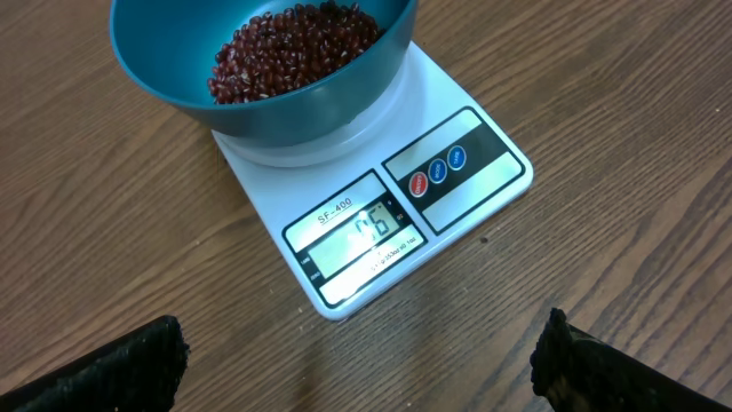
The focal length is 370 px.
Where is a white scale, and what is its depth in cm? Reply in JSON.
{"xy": [370, 195], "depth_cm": 22.4}
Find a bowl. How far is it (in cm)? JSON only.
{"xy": [168, 33], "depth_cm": 22.6}
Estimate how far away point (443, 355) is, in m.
0.204
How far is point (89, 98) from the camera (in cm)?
32.1
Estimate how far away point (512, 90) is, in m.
0.259
